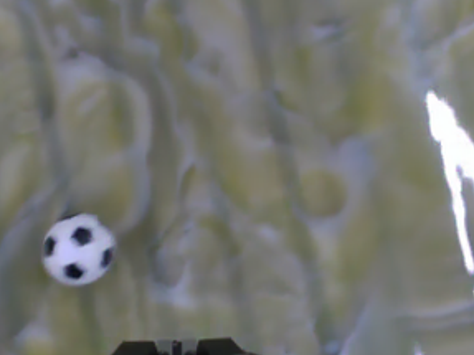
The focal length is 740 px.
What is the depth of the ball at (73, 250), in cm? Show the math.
Physical size ≈ 3.5 cm
Opposite edges: (43, 250), (114, 250)
Size in the image = 114 − 43 = 71 px
Distance = focal length × physical size / size in the image = 740 × 3.5 / 71 = 36.5 cm
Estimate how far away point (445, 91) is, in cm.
39.4
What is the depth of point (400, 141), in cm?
39.4
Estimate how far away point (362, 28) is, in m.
0.40
